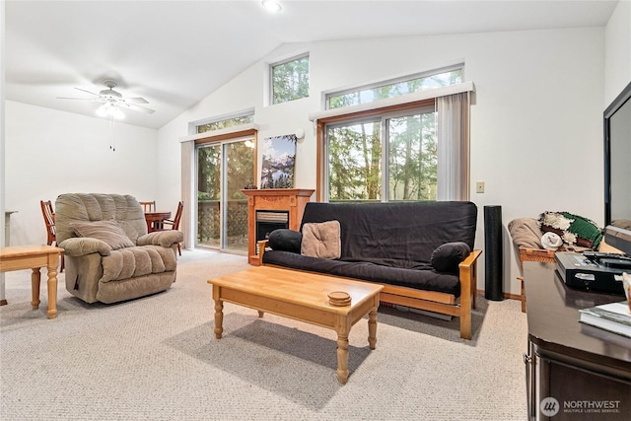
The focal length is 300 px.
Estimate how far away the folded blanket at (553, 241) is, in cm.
236.5
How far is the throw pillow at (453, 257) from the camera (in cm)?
211.9
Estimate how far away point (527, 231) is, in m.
2.559
